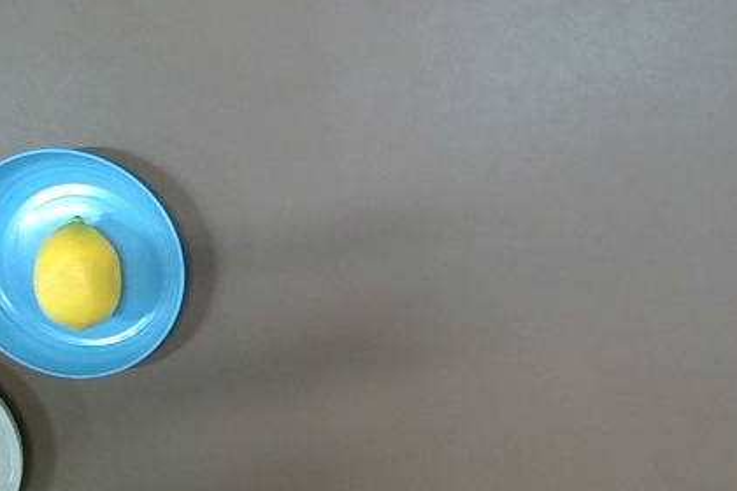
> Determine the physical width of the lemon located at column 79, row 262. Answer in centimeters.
7.4 centimeters.
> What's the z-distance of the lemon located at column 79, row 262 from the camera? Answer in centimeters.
52.9 centimeters.
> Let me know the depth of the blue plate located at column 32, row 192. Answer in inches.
22.2 inches.
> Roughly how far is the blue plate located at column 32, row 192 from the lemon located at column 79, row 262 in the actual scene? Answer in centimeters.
9.0 centimeters.
